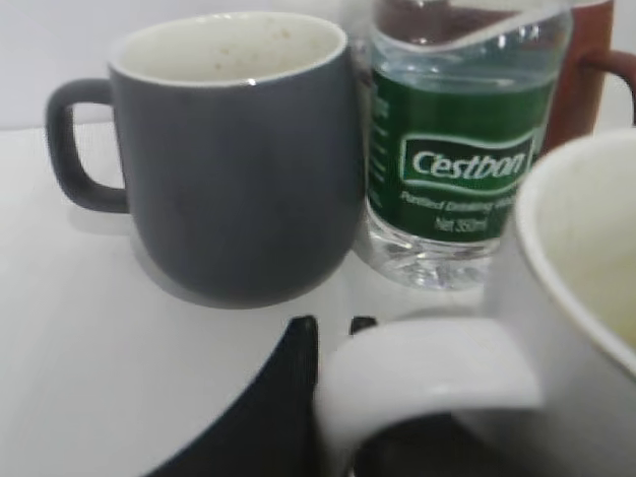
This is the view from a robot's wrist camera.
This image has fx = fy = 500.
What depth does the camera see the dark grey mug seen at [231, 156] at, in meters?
About 0.144 meters

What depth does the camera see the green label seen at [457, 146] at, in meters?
About 0.150 meters

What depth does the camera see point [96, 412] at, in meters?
About 0.153 meters

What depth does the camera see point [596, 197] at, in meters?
About 0.104 meters

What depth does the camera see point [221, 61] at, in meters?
About 0.201 meters

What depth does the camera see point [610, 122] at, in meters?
About 0.290 meters

